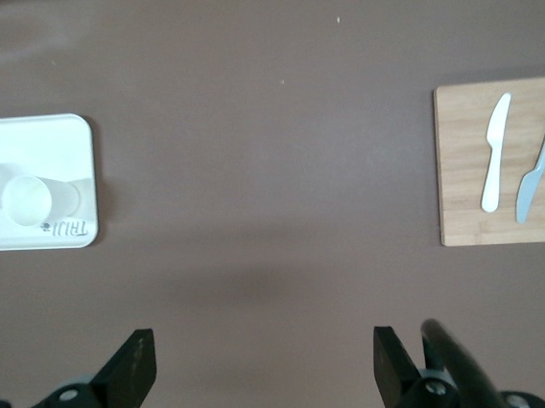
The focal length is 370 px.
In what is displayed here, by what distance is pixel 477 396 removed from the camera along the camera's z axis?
9.1 centimetres

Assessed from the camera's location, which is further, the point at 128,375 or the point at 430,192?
the point at 430,192

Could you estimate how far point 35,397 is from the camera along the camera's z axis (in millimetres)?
665

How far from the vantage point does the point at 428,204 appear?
55.7 cm

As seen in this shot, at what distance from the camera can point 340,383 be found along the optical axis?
1.939 feet

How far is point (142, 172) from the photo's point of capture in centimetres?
61.5

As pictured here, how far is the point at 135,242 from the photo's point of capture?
0.624 m

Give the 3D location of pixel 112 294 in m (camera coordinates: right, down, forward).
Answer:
(-0.268, 0.152, 0.634)

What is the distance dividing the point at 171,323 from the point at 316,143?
0.379 meters

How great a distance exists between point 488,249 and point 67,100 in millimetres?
716

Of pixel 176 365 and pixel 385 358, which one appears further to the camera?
pixel 176 365

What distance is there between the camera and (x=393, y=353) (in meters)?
0.123

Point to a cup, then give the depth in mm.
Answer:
(26, 200), 555 mm

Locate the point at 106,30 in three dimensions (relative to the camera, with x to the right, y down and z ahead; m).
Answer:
(-0.272, -0.285, 0.609)

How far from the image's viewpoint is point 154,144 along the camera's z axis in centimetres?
60.9

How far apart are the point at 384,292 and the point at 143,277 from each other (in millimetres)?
392

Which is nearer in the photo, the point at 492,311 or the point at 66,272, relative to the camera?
the point at 492,311

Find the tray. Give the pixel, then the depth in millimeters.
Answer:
(46, 139), 628 millimeters

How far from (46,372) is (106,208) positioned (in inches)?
12.15
